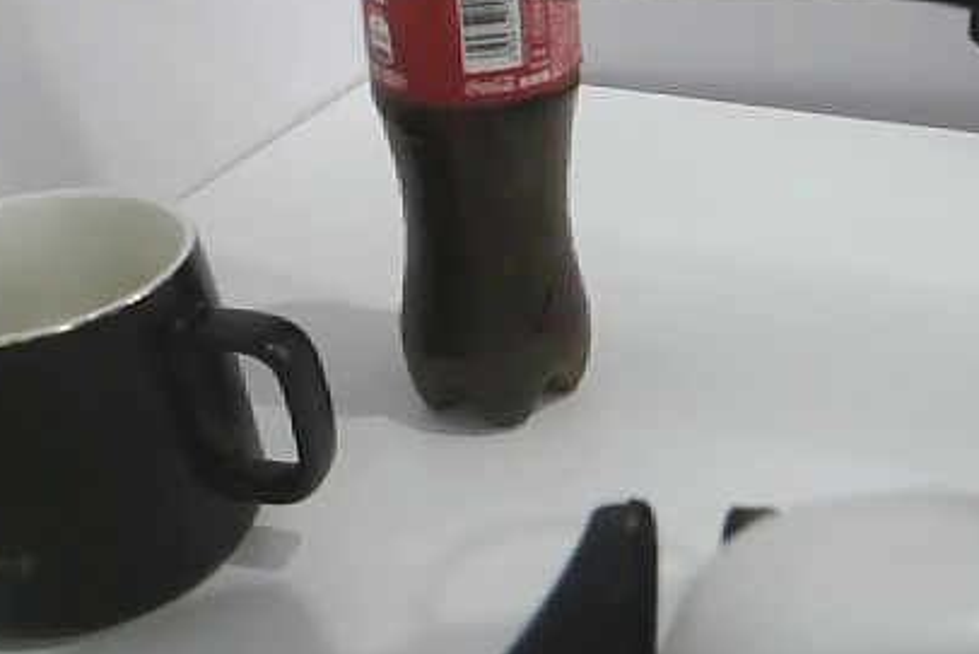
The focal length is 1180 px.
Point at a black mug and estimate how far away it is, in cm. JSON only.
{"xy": [66, 411], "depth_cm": 28.4}
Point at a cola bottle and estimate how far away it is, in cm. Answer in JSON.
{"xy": [464, 170], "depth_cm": 34.7}
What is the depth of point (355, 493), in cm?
35.7
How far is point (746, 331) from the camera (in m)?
0.437
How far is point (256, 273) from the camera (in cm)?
47.2
